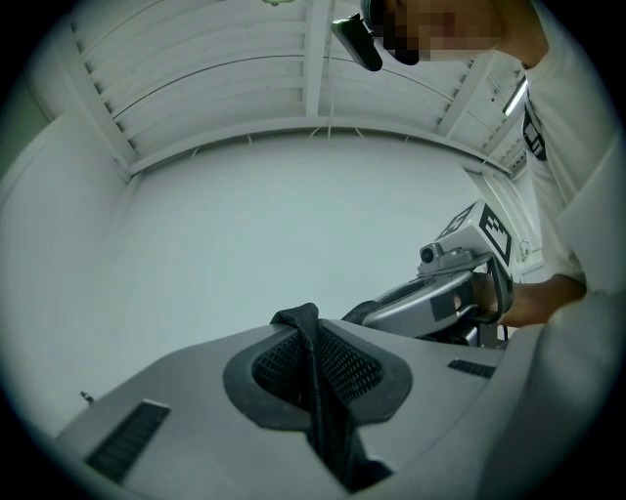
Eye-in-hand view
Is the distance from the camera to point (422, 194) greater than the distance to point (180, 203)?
Yes.
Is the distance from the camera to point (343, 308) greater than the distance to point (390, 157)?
No.
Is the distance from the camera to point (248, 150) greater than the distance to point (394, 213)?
Yes.
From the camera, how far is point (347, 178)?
Roughly 45.3 inches.
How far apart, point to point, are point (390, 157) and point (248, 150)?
Roughly 58.3 inches.
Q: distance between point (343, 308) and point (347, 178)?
Roughly 39.2 inches.
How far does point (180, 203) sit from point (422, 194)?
Roughly 83.5 inches.
